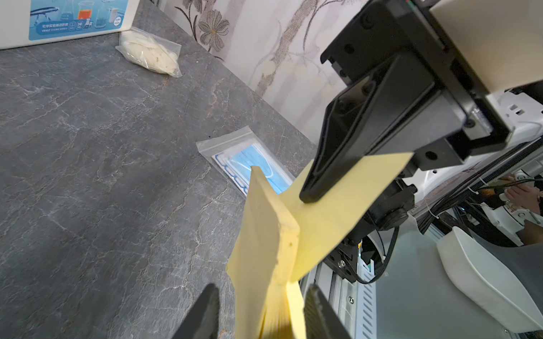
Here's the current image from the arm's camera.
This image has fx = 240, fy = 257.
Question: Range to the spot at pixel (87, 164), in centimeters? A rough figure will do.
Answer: 27cm

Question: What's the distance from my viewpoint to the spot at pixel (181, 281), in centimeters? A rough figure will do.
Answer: 26cm

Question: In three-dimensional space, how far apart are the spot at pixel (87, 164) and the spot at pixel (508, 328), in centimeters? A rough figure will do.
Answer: 95cm

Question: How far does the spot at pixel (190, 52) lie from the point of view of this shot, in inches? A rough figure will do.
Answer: 24in

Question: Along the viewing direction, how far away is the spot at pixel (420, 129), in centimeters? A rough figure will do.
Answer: 12cm

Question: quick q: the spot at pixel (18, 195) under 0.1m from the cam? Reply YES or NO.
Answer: NO

